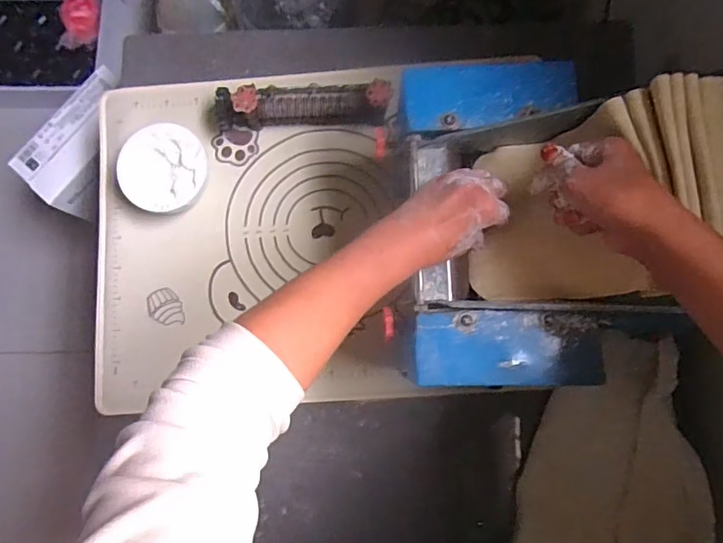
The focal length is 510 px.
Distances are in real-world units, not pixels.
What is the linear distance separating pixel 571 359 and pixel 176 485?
14.79 inches

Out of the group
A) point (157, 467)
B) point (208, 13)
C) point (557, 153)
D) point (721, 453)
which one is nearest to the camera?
point (157, 467)

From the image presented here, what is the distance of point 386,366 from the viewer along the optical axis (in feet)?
2.44

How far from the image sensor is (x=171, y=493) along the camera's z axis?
234mm

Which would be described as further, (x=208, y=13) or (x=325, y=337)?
(x=208, y=13)

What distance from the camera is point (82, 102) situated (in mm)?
943

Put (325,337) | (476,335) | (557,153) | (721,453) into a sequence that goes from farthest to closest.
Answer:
(721,453) > (476,335) > (557,153) > (325,337)

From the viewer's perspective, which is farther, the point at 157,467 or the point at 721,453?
the point at 721,453

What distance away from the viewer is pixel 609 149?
40.3 centimetres

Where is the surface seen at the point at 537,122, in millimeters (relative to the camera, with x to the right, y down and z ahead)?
(172, -146, 505)

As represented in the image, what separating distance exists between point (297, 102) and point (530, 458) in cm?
59.6

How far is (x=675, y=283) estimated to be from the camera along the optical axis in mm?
361

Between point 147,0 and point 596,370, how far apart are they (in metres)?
1.44

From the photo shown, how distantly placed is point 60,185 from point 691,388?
1075 millimetres

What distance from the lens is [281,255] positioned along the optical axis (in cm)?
75.4

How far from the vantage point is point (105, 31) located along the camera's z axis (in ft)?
4.13

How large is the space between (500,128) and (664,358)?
0.41 m

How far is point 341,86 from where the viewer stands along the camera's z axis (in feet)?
2.33

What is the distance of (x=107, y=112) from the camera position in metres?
0.77

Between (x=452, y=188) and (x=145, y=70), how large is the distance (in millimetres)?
565

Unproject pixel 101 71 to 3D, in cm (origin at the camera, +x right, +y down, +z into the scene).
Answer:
(-48.7, -37.4, 94.1)

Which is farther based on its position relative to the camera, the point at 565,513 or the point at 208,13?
the point at 208,13

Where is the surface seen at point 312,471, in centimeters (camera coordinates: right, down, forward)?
(-7.0, 28.1, 72.2)
